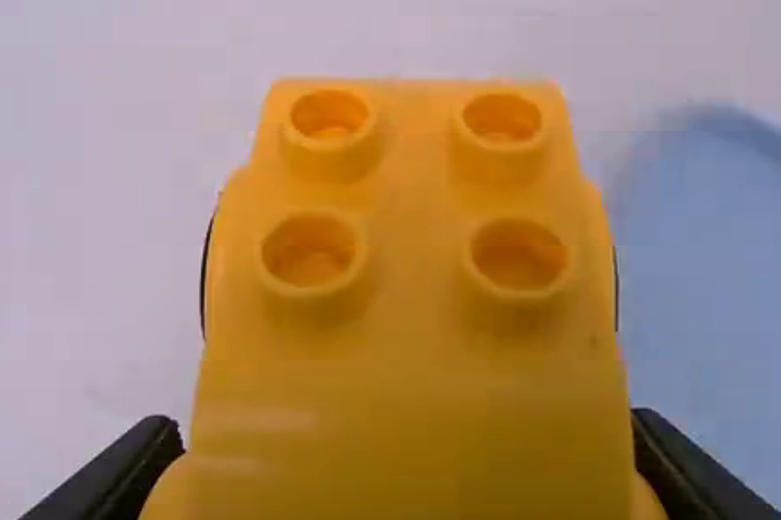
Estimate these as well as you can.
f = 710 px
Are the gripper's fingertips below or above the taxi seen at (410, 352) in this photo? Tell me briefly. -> In the photo, the gripper's fingertips are below the taxi seen at (410, 352).
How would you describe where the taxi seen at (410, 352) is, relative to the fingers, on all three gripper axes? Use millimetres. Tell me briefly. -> The taxi seen at (410, 352) is 0 mm right, 31 mm up and 17 mm back.
